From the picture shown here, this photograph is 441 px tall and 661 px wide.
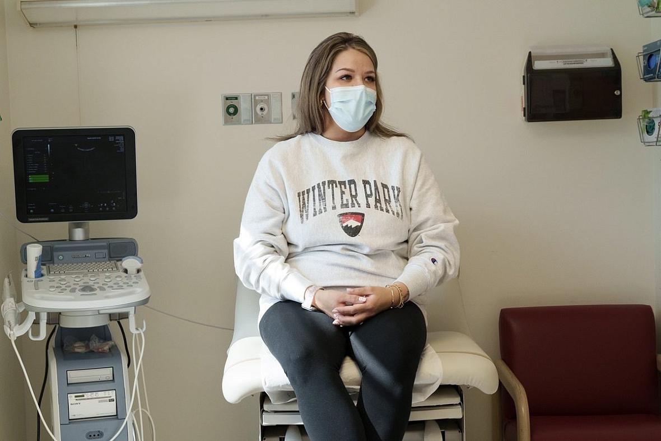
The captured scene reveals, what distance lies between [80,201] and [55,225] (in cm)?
48

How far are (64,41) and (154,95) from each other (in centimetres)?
38

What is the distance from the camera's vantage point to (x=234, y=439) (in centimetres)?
279

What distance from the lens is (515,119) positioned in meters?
2.70

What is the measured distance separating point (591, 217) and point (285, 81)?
127 centimetres

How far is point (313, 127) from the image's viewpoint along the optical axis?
2236mm

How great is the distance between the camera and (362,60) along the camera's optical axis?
2160 millimetres

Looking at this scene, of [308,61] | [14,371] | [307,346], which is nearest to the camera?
[307,346]

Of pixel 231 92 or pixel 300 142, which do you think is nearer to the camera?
pixel 300 142

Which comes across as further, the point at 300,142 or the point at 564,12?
the point at 564,12

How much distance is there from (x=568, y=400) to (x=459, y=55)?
1.31 metres

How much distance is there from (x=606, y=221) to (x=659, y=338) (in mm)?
480

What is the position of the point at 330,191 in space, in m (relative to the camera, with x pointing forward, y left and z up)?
(2.12, 0.00, 0.09)

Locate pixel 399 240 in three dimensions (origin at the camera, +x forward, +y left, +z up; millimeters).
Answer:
(2127, -204, -58)

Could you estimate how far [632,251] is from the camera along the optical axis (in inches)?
109

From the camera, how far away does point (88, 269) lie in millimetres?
2150

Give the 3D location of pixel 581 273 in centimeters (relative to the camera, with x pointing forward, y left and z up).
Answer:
(276, -96, -20)

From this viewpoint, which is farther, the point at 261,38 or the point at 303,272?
the point at 261,38

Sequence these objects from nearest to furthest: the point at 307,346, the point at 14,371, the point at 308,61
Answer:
the point at 307,346 → the point at 308,61 → the point at 14,371

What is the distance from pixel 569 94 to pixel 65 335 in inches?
75.0

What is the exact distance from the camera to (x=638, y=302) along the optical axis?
276cm

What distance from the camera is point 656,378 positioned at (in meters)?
2.57

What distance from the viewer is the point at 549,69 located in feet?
8.55
